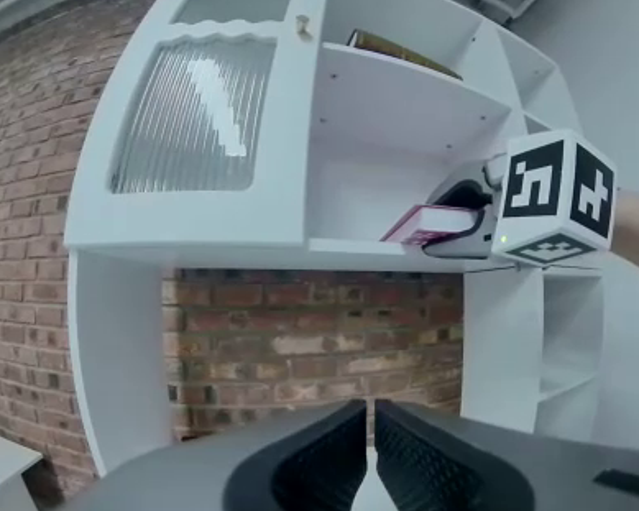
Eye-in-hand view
**camera to the pink book near (414, 222) longer than camera to point (495, 442)?**
yes

**depth from camera for point (465, 84)
(in centimetres)**
35.7 cm

**What's the distance to point (160, 426) from the camera position (centimetres)?**
38.6 cm

**What's the camera's distance to point (362, 334) (centimetres)?**
58.0 cm

**Range to point (372, 290) (centimetres)?**
59.8 cm

